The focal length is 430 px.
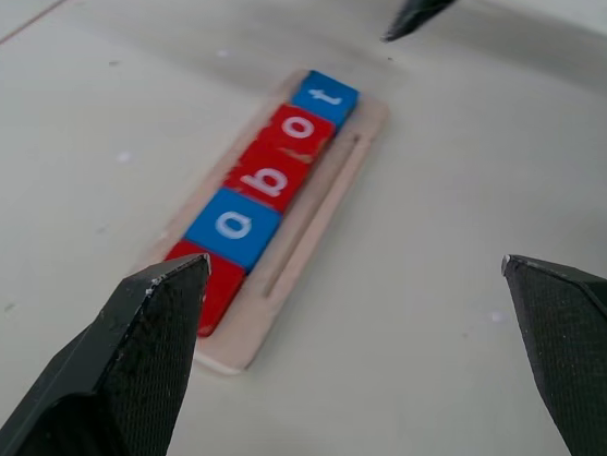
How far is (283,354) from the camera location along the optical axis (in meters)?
0.16

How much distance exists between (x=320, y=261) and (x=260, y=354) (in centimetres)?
4.8

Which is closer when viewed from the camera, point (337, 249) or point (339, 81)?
point (337, 249)

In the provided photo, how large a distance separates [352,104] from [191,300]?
173mm

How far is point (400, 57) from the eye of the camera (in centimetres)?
26.1

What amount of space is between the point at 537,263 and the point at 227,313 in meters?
0.12

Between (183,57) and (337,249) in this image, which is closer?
(337,249)

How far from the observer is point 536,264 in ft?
0.28

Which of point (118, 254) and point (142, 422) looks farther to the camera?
point (118, 254)

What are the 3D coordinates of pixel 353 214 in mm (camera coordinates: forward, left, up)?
(202, -24, 6)

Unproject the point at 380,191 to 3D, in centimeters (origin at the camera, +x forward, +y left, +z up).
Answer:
(21.0, -3.8, 1.8)

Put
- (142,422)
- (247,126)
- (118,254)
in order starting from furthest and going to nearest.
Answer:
(247,126), (118,254), (142,422)

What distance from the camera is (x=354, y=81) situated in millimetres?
249

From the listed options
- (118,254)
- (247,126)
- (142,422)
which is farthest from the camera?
(247,126)

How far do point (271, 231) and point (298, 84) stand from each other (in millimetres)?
99

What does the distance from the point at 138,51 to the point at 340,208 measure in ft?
0.48

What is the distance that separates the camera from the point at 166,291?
76 mm

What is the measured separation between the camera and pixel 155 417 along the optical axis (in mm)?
70

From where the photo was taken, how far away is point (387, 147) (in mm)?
224

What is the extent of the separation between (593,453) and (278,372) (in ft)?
0.36

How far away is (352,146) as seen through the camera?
21.9cm

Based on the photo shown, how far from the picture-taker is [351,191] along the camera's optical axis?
0.683ft

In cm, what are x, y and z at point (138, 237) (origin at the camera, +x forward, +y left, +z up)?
(18.8, 7.1, -0.4)
